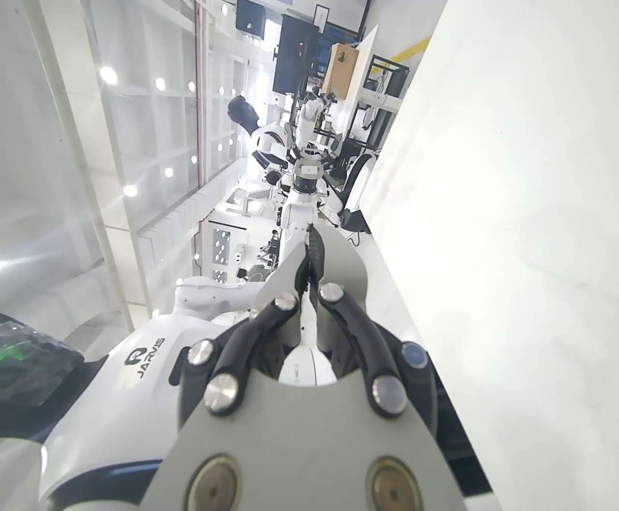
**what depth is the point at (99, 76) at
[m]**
Approximately 2.44 m

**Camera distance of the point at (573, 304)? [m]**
Approximately 0.17 m

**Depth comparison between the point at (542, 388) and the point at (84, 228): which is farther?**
The point at (84, 228)

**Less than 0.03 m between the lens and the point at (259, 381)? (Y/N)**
N

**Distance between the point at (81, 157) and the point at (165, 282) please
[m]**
Approximately 2.65 m

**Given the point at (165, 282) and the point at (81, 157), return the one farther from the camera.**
The point at (165, 282)

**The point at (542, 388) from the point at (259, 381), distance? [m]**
Approximately 0.24 m

